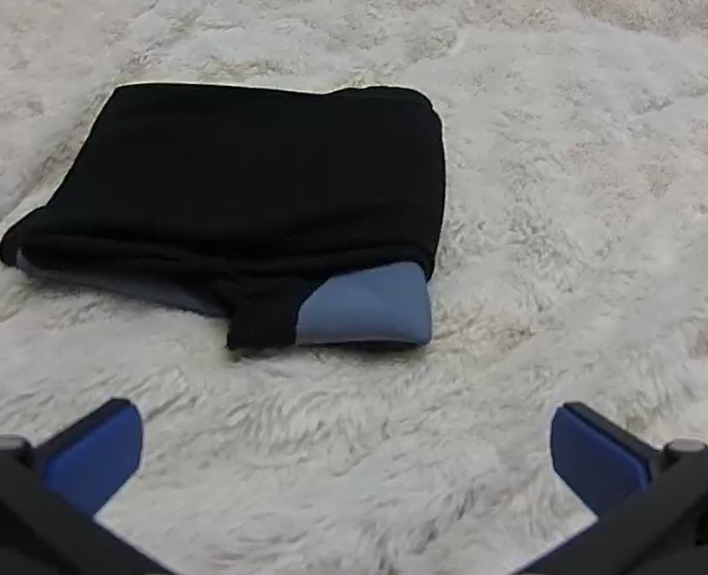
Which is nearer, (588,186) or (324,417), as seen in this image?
(324,417)

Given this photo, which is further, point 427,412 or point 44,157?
point 44,157

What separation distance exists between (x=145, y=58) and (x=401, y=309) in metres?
0.354

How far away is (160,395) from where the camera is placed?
316 mm

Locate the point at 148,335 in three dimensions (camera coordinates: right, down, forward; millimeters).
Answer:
(-113, 27, 344)

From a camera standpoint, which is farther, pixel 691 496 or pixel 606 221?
pixel 606 221

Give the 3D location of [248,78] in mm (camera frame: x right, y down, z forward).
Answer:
(-89, -177, 521)

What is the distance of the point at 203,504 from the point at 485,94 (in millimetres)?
402

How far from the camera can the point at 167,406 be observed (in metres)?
0.313

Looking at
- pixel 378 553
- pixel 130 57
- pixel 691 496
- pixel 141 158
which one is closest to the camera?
pixel 691 496

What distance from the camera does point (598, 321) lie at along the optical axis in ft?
1.146

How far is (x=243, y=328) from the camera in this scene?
1.126 ft

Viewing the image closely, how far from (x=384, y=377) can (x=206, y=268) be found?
11.8 centimetres

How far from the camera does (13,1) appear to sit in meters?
0.610

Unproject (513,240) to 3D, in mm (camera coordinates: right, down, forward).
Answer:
(102, -30, 404)

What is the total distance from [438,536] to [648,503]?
0.206 m

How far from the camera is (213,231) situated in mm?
366

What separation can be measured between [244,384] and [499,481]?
137mm

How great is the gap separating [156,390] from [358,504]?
0.391 feet

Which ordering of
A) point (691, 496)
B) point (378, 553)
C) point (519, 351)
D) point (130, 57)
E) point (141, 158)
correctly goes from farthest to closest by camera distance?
point (130, 57)
point (141, 158)
point (519, 351)
point (378, 553)
point (691, 496)

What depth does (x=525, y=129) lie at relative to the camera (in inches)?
19.28

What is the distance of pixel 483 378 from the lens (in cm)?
33.0

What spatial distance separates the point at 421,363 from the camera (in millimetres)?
342
